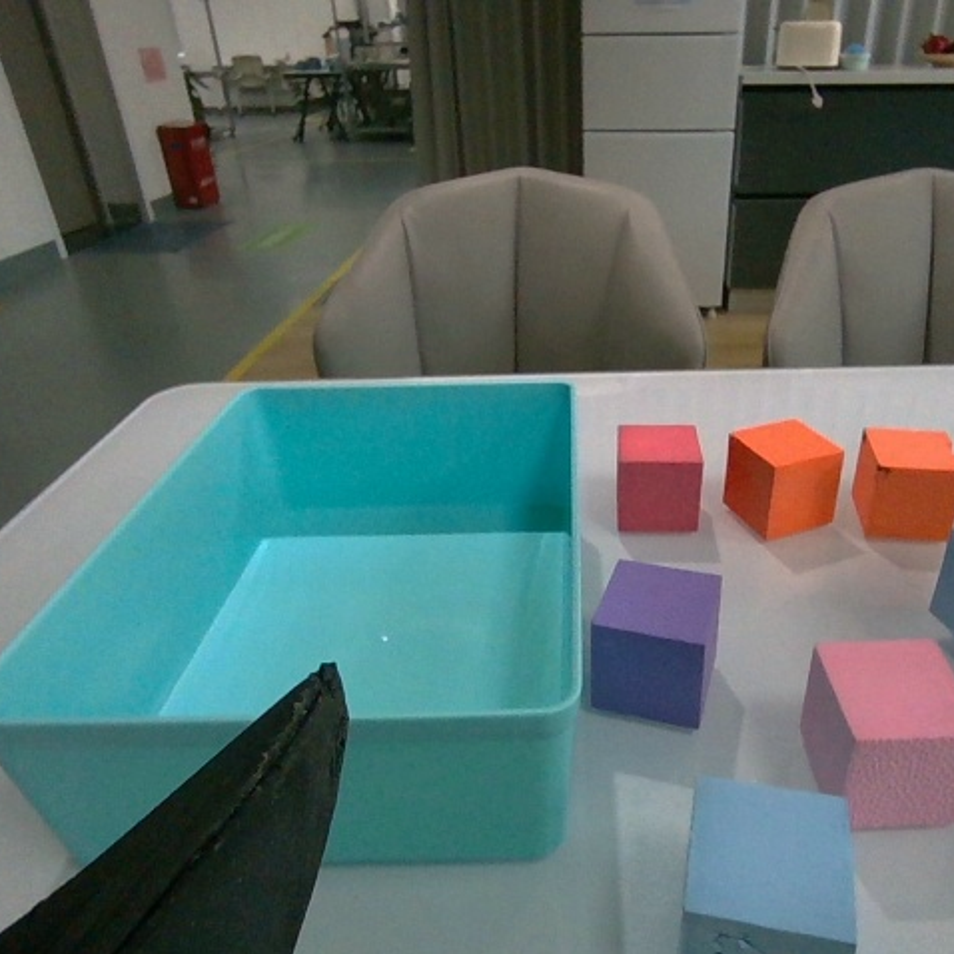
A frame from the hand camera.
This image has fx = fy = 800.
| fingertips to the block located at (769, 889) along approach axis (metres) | 0.09 |
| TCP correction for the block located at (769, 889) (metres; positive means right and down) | (0.06, 0.19) |
